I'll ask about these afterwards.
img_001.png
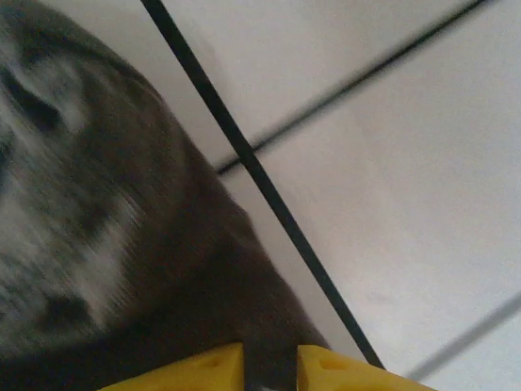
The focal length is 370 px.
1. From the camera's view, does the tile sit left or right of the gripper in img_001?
right
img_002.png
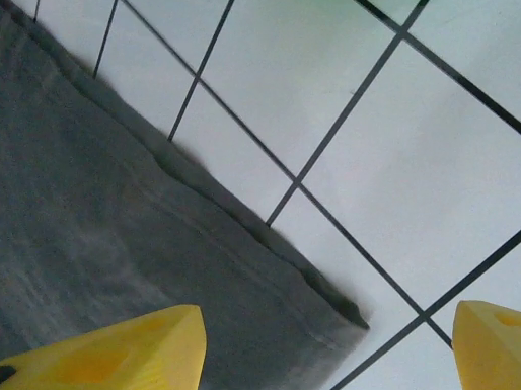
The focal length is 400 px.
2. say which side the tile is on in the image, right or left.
right
